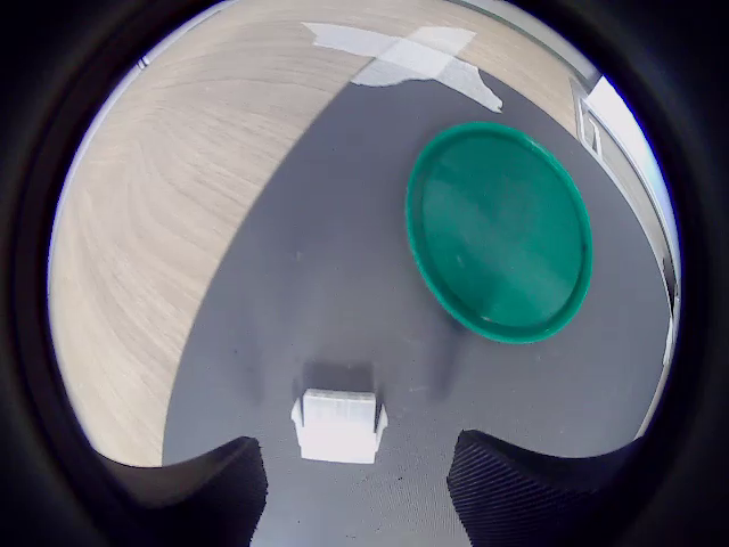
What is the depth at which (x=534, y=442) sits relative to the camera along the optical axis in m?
0.101

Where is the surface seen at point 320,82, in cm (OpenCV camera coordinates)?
(-2.1, -8.9, 11.3)

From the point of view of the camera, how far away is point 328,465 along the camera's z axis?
100 millimetres

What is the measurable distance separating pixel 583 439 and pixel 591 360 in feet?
0.169

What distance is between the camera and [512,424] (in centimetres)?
10.2

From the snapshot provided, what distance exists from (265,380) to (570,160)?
167 mm

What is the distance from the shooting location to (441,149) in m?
0.106

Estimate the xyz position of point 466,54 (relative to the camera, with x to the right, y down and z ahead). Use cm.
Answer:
(5.6, -12.9, 11.8)

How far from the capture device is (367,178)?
0.108 meters

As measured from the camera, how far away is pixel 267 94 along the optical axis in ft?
0.368

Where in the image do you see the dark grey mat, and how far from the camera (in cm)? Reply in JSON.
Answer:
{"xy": [342, 284], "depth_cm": 10.5}

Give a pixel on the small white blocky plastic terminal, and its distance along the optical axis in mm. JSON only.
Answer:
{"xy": [338, 423], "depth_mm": 91}

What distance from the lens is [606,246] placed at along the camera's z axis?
0.358ft

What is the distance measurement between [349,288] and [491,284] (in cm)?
4.8

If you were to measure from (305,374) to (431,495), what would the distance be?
7.4cm

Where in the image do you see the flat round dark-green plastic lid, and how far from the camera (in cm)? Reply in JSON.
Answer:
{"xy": [499, 234], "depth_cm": 10.6}

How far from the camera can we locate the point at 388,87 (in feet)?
0.369
